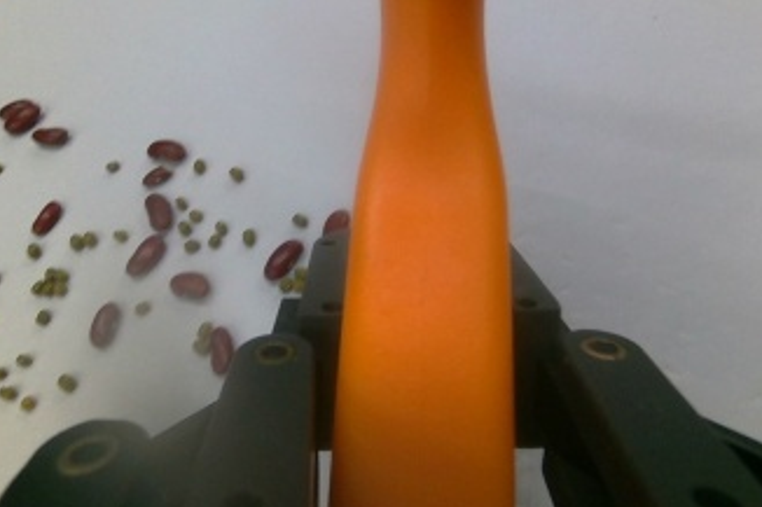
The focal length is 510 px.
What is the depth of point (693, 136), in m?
0.169
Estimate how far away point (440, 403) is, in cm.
6.6
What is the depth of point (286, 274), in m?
0.167
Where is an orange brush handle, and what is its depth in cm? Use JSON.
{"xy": [421, 447], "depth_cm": 6.4}
